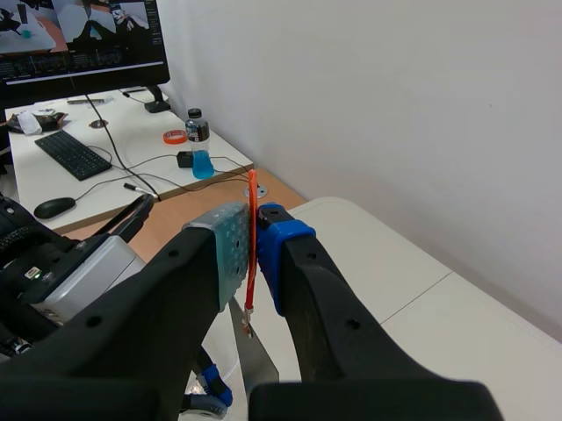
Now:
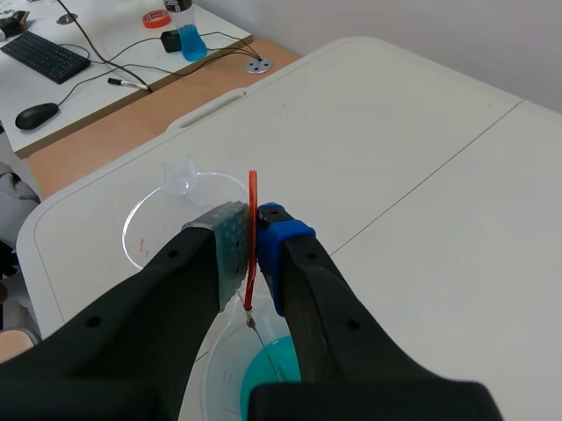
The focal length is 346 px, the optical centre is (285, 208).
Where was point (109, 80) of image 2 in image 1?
[125, 184]
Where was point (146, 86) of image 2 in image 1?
[156, 195]
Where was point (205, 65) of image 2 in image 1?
[211, 185]
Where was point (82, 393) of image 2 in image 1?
on the gripper
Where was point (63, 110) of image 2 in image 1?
[79, 205]
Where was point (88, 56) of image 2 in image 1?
[110, 160]
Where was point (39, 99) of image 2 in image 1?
[59, 193]
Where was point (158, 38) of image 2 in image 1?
[174, 155]
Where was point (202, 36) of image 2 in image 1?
[211, 158]
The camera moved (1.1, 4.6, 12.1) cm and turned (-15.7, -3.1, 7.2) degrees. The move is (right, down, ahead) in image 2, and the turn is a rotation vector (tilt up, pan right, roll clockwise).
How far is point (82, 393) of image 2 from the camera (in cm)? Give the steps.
Match in image 1: it moves with the camera, so can't triangulate
Estimated depth ≈ 4.2 cm
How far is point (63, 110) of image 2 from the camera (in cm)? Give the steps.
Match in image 1: (79, 205)
Lens distortion: small
With the camera's turn undone = (79, 205) rotated by (15.7, 3.1, -7.2) degrees = (93, 135)
Shift in x = 93 - 63 = 30 px
Pixels from centre = 93 - 285 = -192 px
Depth = (focal length × move right - pixels from centre × move ahead) / shift = (346 × 1.1 - (-192) × 12.1) / 30 = (380.6 - (-2323.2)) / 30 = 2703.8 / 30 = 90.1 cm
